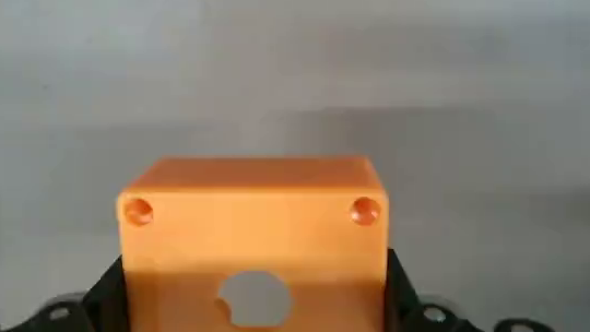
To line the tool tip up with the box located at (254,245), do you move up or down in the image?
Go up.
